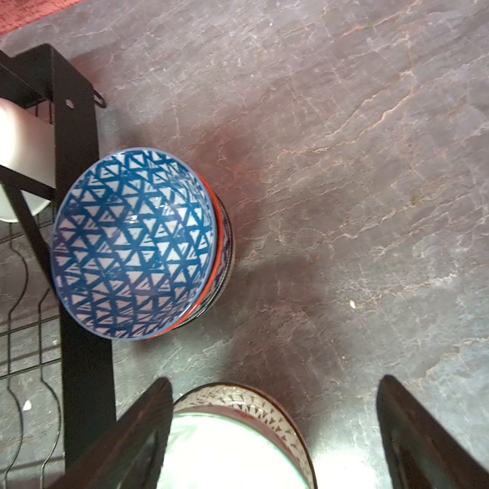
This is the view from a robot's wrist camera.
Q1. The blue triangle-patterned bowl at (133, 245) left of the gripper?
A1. Yep.

